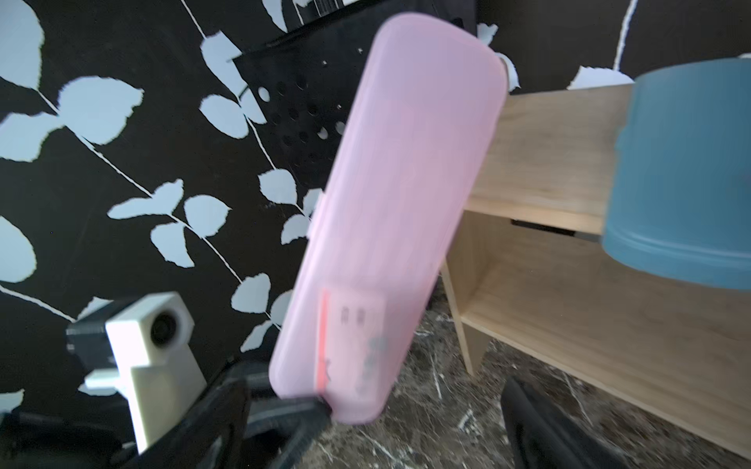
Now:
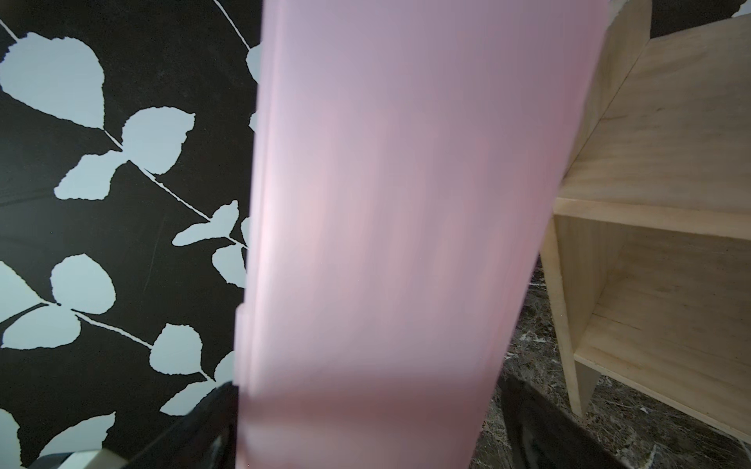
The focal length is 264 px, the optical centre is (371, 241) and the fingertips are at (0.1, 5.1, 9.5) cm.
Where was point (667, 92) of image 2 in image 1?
[506, 132]
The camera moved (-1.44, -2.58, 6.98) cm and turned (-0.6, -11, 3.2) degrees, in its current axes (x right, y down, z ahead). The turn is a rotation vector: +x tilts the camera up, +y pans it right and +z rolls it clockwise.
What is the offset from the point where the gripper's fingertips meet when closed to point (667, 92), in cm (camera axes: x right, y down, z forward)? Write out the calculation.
Same point in image 1: (506, 132)
Lens distortion: small
With the camera's turn undone = (506, 132) rotated by (0.6, 11, -3.2) degrees = (571, 105)
Shift in x = 571 - 667 = -96 px
Pixels from centre = 571 - 371 = 200 px
Depth = (focal length * move right - pixels from centre * move ahead) / shift = (264 * (-1.44) - 200 * 6.98) / (-96) = (-380.16 - 1396) / (-96) = -1776.16 / (-96) = 18.5 cm
Right of the camera ≈ 20.8 cm
Down from the camera ≈ -9.8 cm
From the fingertips = (right, down, depth) - fingertips = (20.8, -9.8, 18.5) - (0.1, 5.1, 9.5) = (20.7, -14.9, 9.0) cm
Would closing now pinch that exact spot? no
